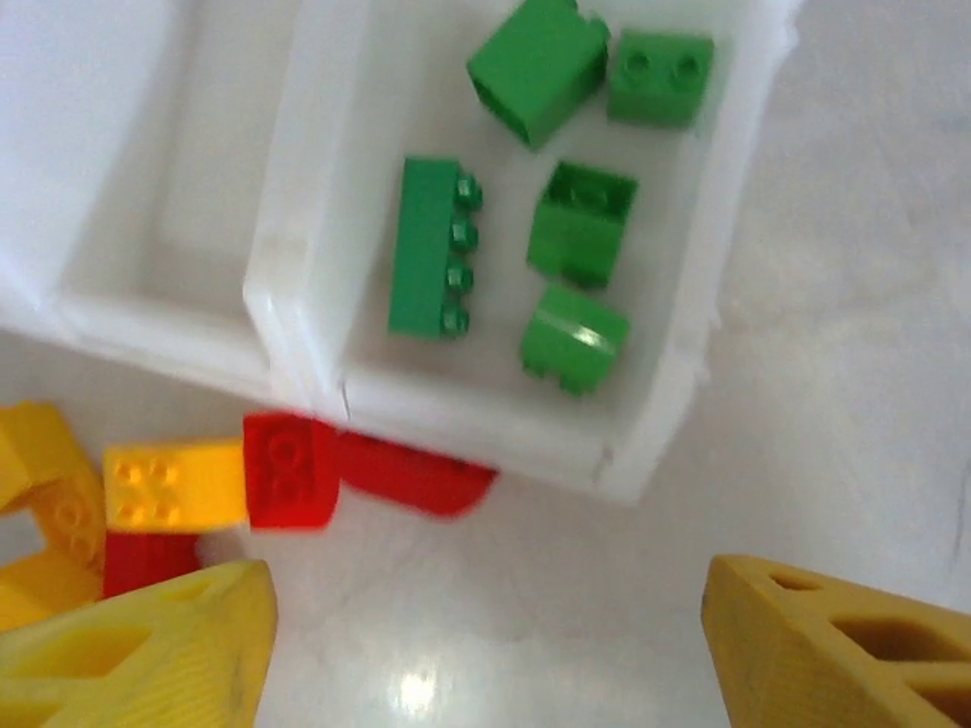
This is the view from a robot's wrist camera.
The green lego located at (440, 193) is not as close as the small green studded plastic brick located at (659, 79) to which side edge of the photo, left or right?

right

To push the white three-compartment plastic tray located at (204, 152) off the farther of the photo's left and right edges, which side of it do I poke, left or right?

left

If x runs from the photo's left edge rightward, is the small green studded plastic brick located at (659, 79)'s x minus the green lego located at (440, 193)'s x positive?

yes

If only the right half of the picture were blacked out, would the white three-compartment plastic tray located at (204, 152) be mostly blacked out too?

no

